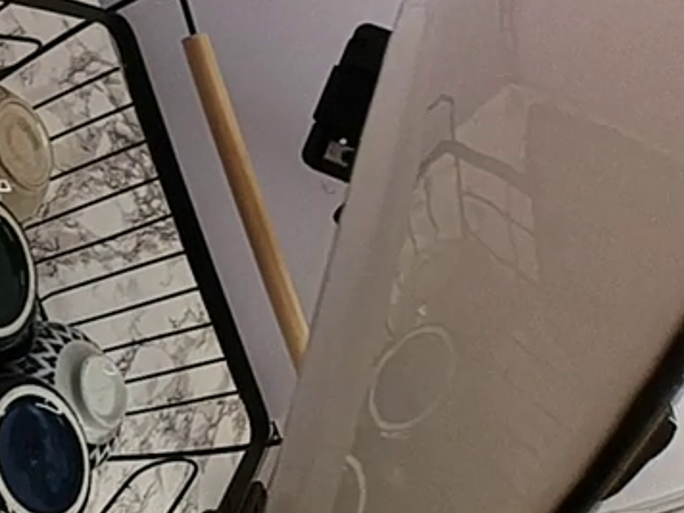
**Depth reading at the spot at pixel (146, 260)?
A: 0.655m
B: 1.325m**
A

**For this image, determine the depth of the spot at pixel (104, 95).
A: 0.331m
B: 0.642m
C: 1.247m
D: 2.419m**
B

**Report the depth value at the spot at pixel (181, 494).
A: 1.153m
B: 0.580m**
B

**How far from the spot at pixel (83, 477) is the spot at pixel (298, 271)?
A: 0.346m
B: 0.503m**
B

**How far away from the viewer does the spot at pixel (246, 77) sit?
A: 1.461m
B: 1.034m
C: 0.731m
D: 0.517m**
C

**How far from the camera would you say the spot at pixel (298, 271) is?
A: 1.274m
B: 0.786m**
B

